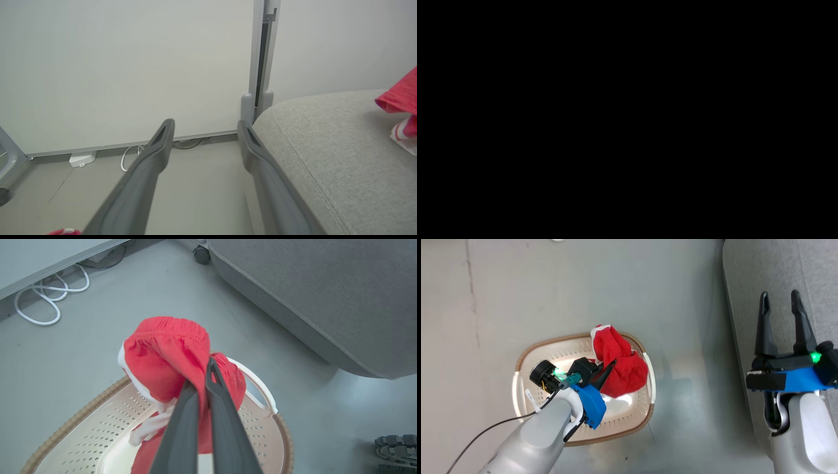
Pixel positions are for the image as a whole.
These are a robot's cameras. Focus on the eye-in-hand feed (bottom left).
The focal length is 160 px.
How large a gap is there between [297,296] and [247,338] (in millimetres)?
163

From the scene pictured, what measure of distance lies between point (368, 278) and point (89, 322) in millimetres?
579

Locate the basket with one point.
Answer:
(74, 418)

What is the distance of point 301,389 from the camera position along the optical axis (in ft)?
1.33

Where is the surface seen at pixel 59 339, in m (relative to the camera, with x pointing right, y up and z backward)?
(-0.358, 0.029, -0.373)

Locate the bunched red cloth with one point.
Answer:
(163, 349)

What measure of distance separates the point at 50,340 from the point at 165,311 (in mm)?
286

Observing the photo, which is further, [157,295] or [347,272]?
[157,295]

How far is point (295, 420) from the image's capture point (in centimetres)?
36.9

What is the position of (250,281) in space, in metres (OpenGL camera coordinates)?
(0.104, 0.170, -0.390)

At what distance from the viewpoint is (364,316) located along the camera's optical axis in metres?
0.26

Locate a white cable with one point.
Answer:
(49, 301)

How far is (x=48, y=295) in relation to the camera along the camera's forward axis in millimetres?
413

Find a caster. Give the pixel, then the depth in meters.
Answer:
[201,254], 0.529 meters

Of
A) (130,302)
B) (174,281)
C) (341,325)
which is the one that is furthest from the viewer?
(174,281)

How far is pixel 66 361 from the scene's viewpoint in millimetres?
353

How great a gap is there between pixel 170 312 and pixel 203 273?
0.658 feet

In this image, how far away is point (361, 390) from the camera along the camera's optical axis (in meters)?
0.43

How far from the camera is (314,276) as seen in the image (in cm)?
28.2

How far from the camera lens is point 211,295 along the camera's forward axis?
50.3 cm

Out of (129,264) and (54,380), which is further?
(129,264)
